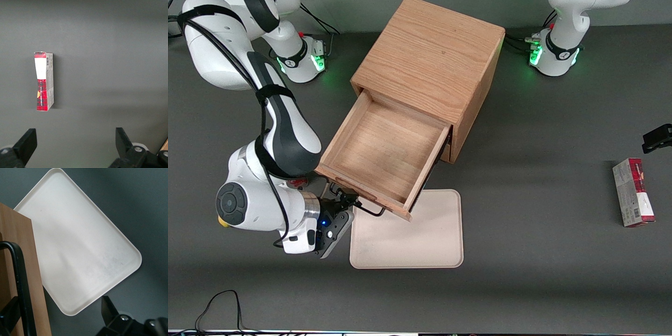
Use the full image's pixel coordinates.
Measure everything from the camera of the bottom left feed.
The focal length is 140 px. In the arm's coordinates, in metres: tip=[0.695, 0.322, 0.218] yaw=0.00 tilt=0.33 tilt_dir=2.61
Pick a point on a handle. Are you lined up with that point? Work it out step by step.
Handle: at (20, 276)
Spot straight below the gripper: (89, 273)
Error right in the picture ≈ -0.030 m
Error up in the picture ≈ 0.029 m, ignoring height (the point only appears below the landing spot because of the viewpoint)
Picture right, in the arm's axes = (cos(yaw), sin(yaw)) = (cos(0.00), sin(0.00)) = (1.000, 0.000)
Picture up, in the arm's axes = (-sin(yaw), cos(yaw)) = (0.000, 1.000)
Move = error right × picture right + error up × picture up = -0.030 × (1.000, 0.000) + 0.029 × (0.000, 1.000) = (-0.030, 0.029) m
New position = tip + move = (0.695, 0.322) + (-0.030, 0.029) = (0.665, 0.351) m
Length of the move = √((-0.030)² + 0.029²) = 0.042 m
Lined up (within 0.02 m)? 0.042 ≥ 0.02, so no
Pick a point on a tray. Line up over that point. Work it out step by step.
Tray: at (77, 245)
Spot straight below the gripper: (89, 273)
Error right in the picture ≈ -0.031 m
Error up in the picture ≈ 0.081 m
Picture right, in the arm's axes = (cos(yaw), sin(yaw)) = (cos(0.00), sin(0.00)) = (1.000, 0.000)
Picture up, in the arm's axes = (-sin(yaw), cos(yaw)) = (0.000, 1.000)
Move = error right × picture right + error up × picture up = -0.031 × (1.000, 0.000) + 0.081 × (0.000, 1.000) = (-0.031, 0.081) m
New position = tip + move = (0.695, 0.322) + (-0.031, 0.081) = (0.664, 0.403) m
Length of the move = √((-0.031)² + 0.081²) = 0.087 m
Lined up before the move (within 0.02 m)? 0.087 ≥ 0.02, so no
